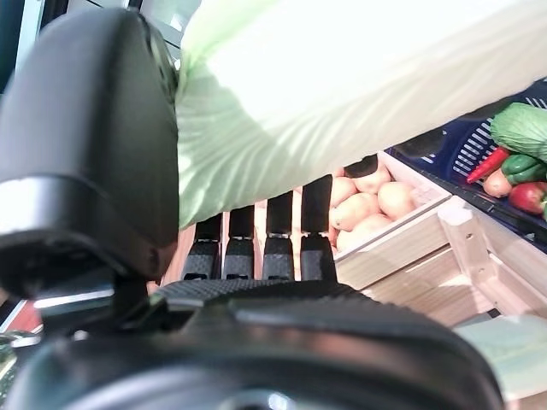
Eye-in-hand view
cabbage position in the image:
[358, 94]
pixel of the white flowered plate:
no white flowered plate in this image
